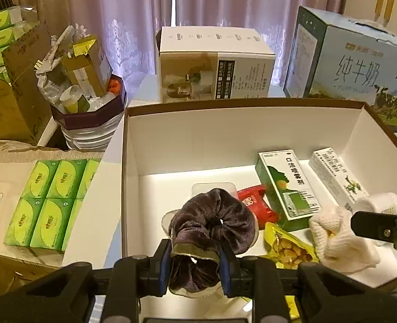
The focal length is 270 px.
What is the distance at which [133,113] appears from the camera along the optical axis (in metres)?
0.301

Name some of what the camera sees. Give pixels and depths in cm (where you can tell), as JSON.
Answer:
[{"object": "open brown box", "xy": [131, 154]}, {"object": "dark purple velvet scrunchie", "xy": [212, 224], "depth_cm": 14.7}, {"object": "white cloth", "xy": [340, 240], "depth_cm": 26.2}, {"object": "white box", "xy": [214, 64], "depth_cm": 39.4}, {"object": "yellow snack packet", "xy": [290, 249], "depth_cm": 28.6}, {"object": "cluttered bowl", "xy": [88, 118], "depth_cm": 88.9}]

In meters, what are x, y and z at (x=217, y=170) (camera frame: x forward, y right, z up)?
(0.390, 0.028, -0.012)

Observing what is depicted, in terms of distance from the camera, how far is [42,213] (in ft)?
1.739

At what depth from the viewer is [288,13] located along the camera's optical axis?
1154 millimetres

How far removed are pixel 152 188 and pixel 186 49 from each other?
21.3cm

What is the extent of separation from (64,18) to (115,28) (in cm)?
32.0

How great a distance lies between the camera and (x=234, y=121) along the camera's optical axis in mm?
335

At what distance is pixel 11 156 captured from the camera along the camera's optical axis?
79.8 centimetres

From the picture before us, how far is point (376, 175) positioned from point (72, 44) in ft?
3.327

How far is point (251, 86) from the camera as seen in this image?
42.9 cm

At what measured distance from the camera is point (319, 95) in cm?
43.5

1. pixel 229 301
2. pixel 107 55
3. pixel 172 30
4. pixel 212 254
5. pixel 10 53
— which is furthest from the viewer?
pixel 107 55

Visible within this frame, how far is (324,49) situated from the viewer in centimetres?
36.9

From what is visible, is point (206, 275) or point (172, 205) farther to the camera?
point (172, 205)

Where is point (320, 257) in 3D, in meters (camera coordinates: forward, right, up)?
(0.282, 0.146, -0.113)

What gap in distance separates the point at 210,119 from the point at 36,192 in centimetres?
49.5

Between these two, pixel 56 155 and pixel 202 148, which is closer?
pixel 202 148
